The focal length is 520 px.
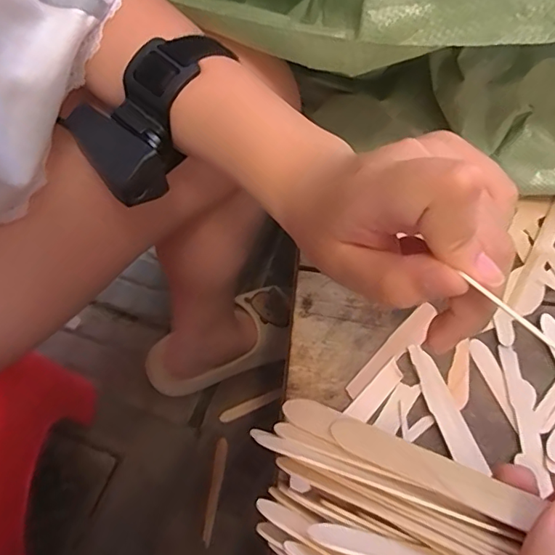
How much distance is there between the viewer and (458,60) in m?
0.36

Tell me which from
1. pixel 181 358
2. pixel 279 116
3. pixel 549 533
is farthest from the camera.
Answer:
pixel 181 358

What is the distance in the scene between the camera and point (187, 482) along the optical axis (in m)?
0.68

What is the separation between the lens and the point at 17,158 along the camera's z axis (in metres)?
0.30

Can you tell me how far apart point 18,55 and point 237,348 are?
477 millimetres

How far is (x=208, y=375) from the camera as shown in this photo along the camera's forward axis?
71.4 cm

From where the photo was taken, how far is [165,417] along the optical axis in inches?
28.22

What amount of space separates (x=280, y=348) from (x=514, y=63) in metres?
0.47

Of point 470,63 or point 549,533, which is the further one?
point 470,63

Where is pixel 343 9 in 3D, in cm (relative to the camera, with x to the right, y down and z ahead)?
(4.5, -18.2, 34.4)

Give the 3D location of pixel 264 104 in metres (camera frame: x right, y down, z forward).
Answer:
(-0.007, -0.094, 0.278)

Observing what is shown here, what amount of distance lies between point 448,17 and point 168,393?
0.58 m

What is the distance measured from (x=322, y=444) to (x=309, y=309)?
168mm

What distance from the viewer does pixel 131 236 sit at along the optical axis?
38.8 centimetres

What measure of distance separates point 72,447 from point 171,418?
0.13 metres

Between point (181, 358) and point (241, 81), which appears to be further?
point (181, 358)

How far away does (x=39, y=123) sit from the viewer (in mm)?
301

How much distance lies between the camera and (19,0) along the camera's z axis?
26.0 centimetres

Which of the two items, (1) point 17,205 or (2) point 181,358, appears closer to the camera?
(1) point 17,205

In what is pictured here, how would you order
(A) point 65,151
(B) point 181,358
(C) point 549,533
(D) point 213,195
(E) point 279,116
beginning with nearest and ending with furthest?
(C) point 549,533 < (E) point 279,116 < (A) point 65,151 < (D) point 213,195 < (B) point 181,358

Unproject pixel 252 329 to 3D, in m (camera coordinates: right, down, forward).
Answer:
(-0.034, 0.070, 0.712)

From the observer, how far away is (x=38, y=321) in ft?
1.36

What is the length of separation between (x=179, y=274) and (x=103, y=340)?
0.31m
